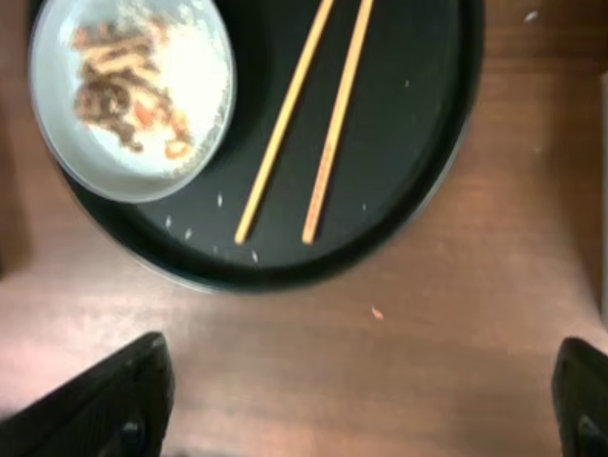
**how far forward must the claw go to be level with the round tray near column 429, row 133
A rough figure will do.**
About 10 in.

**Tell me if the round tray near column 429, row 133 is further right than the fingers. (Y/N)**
Y

